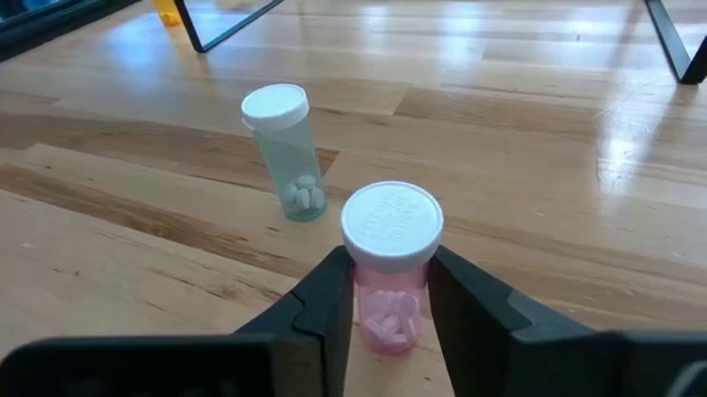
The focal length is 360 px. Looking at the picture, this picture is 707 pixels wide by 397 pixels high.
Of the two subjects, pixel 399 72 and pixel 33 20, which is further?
pixel 33 20

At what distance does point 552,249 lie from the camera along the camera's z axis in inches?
6.07

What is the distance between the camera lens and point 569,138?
0.21 m

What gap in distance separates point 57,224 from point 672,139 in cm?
34.5

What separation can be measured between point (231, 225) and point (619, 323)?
17.2cm

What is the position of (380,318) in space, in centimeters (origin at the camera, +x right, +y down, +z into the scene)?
(0.6, 3.7, 11.1)

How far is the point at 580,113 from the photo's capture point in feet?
0.73

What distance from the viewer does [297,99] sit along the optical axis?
0.14 metres

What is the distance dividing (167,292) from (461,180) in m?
0.15

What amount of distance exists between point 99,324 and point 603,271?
0.21m

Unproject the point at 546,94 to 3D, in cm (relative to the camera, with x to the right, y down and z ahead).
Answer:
(12.6, -7.1, 24.1)

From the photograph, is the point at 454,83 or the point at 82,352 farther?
the point at 454,83

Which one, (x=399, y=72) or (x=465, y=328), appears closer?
(x=465, y=328)

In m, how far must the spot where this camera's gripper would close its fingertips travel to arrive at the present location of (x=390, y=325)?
0.02

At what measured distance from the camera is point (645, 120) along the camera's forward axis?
0.692 ft

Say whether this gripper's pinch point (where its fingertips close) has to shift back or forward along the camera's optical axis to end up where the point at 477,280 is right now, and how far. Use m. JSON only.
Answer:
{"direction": "back", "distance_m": 0.029}

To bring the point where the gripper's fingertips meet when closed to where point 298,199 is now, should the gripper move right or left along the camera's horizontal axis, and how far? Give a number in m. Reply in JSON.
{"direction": "left", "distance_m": 0.040}

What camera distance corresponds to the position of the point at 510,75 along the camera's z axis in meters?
0.26

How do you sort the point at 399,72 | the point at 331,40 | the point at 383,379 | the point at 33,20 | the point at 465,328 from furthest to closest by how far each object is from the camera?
the point at 33,20 > the point at 331,40 > the point at 399,72 > the point at 383,379 > the point at 465,328

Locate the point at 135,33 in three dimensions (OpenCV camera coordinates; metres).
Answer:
(-0.268, -0.196, 0.420)

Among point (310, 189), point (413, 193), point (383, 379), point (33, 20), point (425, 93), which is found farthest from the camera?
point (33, 20)

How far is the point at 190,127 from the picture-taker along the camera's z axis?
0.836 ft

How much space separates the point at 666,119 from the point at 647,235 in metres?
0.10

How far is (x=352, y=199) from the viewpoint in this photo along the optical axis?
9.8 centimetres

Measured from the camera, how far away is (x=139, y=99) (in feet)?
0.97

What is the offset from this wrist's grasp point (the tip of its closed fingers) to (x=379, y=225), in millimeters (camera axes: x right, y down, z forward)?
(-6, -12, -19)

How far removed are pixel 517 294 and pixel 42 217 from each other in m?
0.25
